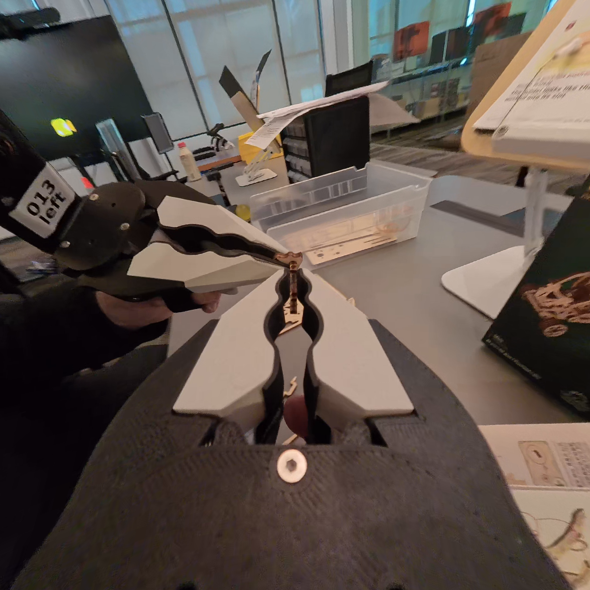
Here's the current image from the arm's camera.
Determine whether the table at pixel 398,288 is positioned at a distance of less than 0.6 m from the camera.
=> yes
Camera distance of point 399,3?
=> approx. 3.86 m
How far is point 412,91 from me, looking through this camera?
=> approx. 4.34 m
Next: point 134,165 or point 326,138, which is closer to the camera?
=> point 326,138
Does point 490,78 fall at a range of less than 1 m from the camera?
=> no
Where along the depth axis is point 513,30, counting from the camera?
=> approx. 3.92 m
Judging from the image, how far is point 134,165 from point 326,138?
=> approx. 1.35 m
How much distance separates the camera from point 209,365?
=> approx. 0.08 m
